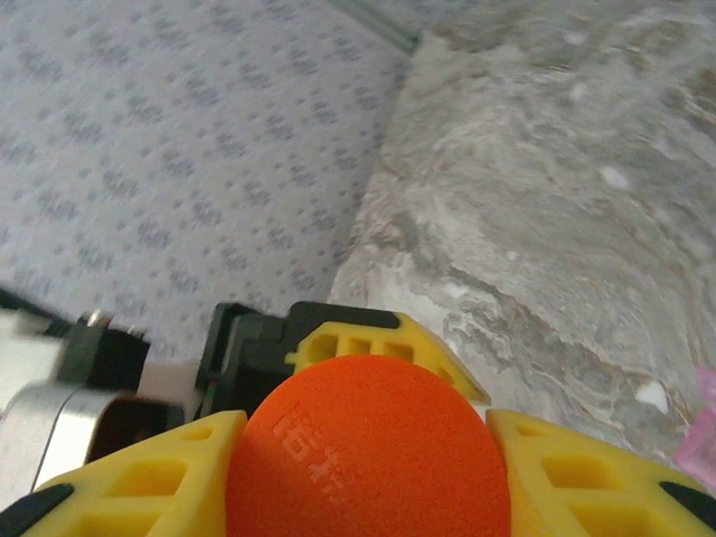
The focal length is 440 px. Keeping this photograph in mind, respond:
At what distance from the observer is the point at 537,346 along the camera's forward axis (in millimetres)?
386

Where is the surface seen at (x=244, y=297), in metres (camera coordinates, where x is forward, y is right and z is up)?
(0.756, -0.199, -0.048)

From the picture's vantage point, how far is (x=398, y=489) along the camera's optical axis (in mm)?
69

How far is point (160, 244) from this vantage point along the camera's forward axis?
2.230 feet

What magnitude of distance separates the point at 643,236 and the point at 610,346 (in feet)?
0.29

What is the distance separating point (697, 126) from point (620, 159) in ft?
0.18

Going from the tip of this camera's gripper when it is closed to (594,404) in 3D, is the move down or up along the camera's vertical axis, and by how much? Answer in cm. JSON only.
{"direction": "down", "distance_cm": 6.8}

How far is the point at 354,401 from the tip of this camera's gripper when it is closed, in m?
0.02

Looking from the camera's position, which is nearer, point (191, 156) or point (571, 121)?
point (571, 121)

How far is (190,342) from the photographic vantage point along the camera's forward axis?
2.389ft

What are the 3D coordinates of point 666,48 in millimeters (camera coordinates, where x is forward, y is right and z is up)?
(361, 256, 184)

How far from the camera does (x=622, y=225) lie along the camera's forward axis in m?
0.35

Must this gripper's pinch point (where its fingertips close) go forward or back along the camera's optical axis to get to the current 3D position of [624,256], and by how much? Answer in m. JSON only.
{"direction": "forward", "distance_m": 0.248}

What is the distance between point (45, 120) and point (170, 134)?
15.7 cm

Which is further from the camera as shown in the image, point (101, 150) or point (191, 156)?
point (191, 156)

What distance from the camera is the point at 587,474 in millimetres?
66

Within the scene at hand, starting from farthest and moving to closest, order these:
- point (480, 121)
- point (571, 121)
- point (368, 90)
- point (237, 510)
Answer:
1. point (368, 90)
2. point (480, 121)
3. point (571, 121)
4. point (237, 510)

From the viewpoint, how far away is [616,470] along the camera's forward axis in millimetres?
65

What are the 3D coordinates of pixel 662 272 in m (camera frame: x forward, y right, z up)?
(0.315, 0.221, -0.002)

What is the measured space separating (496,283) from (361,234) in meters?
0.31

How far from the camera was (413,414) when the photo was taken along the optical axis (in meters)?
0.07

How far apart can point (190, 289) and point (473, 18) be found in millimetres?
595

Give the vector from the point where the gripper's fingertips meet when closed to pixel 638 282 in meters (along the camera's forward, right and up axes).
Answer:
(0.235, 0.210, 0.025)

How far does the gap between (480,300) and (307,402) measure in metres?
0.41

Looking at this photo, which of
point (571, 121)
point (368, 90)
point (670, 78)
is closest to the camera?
point (670, 78)

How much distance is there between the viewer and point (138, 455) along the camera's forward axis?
0.235 feet

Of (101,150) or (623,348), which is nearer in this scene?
(623,348)
